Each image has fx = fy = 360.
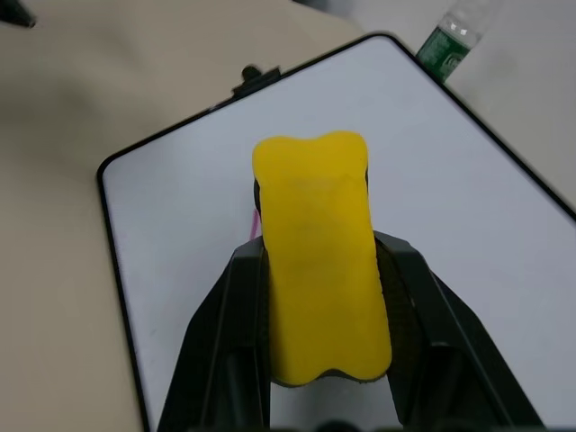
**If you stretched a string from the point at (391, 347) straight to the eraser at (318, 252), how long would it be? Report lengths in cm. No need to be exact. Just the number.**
3

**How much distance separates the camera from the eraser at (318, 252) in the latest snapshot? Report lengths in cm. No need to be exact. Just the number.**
9

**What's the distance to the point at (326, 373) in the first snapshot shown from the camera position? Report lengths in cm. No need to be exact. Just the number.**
8

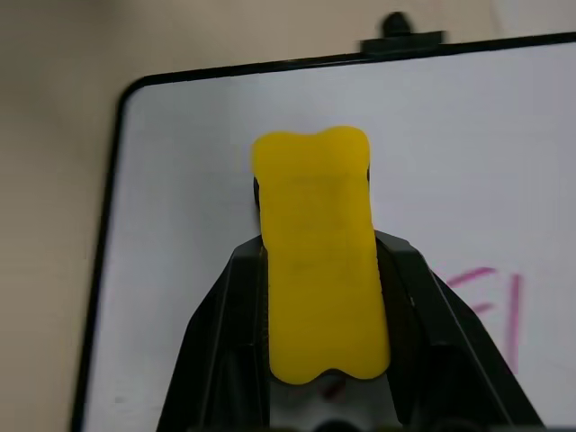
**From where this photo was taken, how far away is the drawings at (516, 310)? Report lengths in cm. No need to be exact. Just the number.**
10

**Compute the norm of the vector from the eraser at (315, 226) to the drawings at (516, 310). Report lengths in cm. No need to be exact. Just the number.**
6

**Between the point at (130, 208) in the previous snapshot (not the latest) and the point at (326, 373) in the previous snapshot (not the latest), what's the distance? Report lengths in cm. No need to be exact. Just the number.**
15

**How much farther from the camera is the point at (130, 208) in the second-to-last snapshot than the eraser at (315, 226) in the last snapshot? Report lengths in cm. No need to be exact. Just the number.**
10

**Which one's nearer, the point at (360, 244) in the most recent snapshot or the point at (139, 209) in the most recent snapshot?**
point at (360, 244) in the most recent snapshot

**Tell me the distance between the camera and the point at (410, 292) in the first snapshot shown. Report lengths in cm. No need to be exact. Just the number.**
7

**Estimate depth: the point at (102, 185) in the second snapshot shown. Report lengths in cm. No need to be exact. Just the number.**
12

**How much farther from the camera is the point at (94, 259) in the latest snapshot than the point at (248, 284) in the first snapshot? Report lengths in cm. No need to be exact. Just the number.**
4

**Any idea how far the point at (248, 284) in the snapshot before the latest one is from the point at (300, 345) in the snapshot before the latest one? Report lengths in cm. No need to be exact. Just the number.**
2

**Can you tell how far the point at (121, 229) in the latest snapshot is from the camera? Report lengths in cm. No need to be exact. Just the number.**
11

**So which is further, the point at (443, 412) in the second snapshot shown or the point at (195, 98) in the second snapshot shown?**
point at (195, 98) in the second snapshot shown

